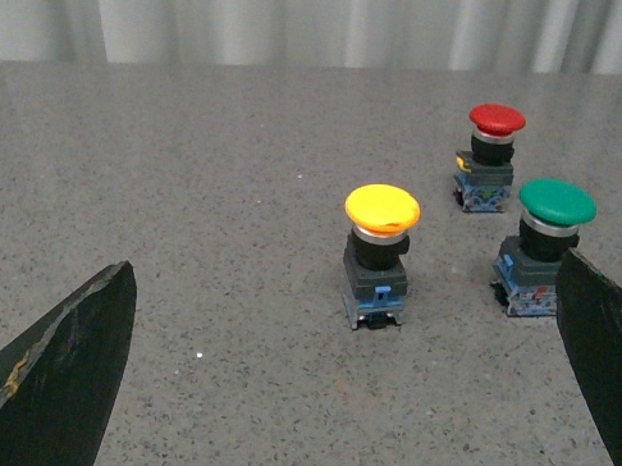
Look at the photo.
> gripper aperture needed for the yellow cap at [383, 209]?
The real width of the yellow cap at [383, 209] is roughly 1.5 inches.
